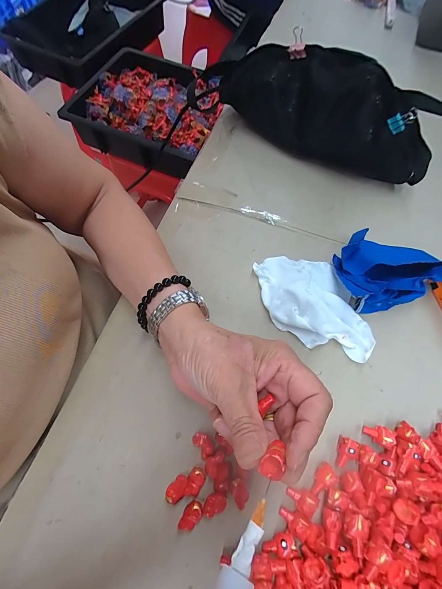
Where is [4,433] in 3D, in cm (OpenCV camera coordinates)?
(-16.2, 10.4, 21.0)

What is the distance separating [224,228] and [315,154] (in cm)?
17.1

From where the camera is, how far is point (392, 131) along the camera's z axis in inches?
13.45

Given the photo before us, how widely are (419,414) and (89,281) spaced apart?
39.2 cm

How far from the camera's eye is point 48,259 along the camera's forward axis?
0.235 metres

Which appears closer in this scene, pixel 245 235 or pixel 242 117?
pixel 245 235

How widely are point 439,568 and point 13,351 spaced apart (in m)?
0.348

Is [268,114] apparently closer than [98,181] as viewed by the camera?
No

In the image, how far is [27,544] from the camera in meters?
0.224

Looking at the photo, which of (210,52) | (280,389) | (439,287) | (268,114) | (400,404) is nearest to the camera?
(280,389)

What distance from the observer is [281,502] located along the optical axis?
23.8 centimetres

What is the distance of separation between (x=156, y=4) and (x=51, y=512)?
4.154 feet

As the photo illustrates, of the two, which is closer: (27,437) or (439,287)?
(27,437)

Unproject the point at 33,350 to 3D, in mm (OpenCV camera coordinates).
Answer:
(-153, 46, 228)

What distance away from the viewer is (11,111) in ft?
0.654

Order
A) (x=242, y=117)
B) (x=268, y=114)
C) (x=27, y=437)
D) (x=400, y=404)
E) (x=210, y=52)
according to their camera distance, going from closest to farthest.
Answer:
(x=27, y=437)
(x=400, y=404)
(x=268, y=114)
(x=242, y=117)
(x=210, y=52)

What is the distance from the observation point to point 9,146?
20.5 centimetres

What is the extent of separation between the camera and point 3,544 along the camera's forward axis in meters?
0.228

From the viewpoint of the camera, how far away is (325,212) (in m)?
0.357

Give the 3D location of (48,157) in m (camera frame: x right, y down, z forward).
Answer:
(-0.148, -0.117, 0.240)

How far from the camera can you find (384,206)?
0.370 meters

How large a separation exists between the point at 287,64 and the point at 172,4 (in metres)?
1.047

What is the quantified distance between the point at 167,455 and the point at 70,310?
0.157 meters
